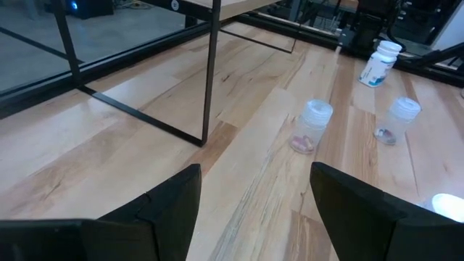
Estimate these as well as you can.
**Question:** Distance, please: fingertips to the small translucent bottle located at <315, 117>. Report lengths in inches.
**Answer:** 7.0 in.

